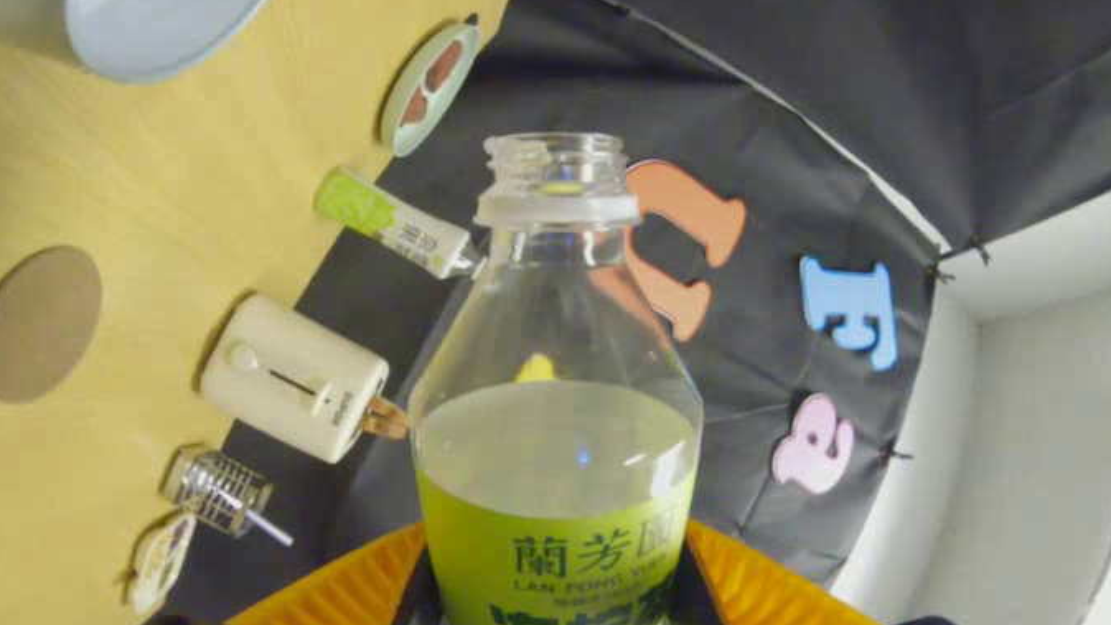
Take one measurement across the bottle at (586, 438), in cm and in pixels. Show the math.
Physical size ≈ 5.8 cm
Edge pixels: (412, 438), (698, 438)
Size in the image = 698 - 412 = 286 px
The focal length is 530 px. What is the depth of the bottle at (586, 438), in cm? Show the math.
Depth = focal length × physical size / size in the image = 530 × 5.8 / 286 = 10.7 cm
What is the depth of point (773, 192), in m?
1.043
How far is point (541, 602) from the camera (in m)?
0.096
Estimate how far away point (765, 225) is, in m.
1.038
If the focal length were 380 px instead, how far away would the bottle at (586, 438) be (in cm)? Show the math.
Depth = focal length × physical size / size in the image = 380 × 5.8 / 286 = 7.7 cm
